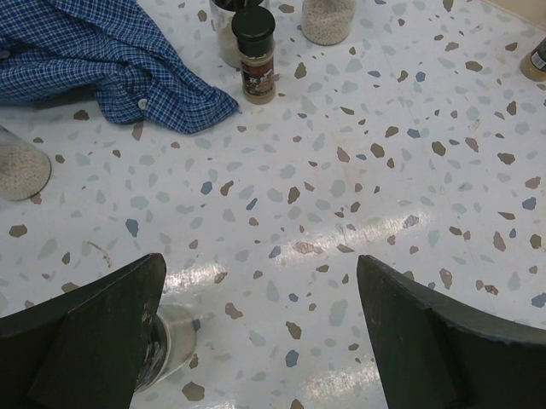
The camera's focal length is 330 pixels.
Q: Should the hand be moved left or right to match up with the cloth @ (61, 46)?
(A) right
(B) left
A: (B) left
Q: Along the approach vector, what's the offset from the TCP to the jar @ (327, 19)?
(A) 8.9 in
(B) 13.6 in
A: (B) 13.6 in
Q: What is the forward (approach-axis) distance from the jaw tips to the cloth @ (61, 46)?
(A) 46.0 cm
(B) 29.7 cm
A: (B) 29.7 cm
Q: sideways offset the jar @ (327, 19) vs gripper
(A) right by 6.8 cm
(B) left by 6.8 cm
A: (A) right by 6.8 cm
